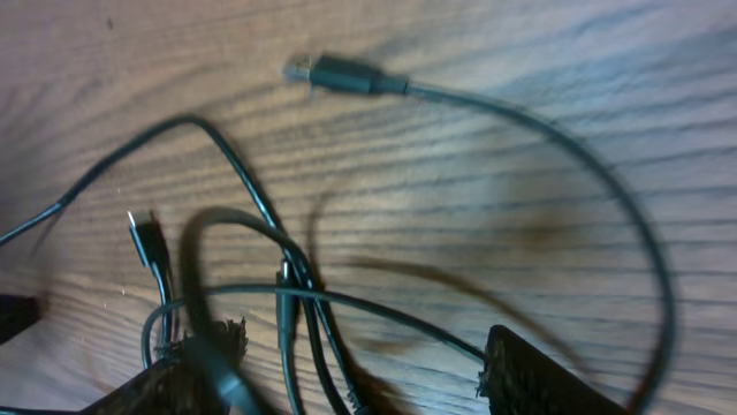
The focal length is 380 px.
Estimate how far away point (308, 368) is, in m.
0.17
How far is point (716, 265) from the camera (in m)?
0.11
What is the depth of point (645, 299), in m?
0.12
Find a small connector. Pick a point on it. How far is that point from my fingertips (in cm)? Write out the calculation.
Where the fingertips would meet: at (364, 343), depth ~ 9.5 cm
Small connector: at (339, 74), depth ~ 14.2 cm
Forward = object depth - fingertip depth = 14.2 - 9.5 = 4.7 cm
Right of the fingertips ~ -1.0 cm
Down from the fingertips ~ -8.5 cm
Straight-line distance = sqrt(forward**2 + right**2 + down**2) = sqrt(4.7**2 + (-1.0)**2 + (-8.5)**2) = 9.8 cm
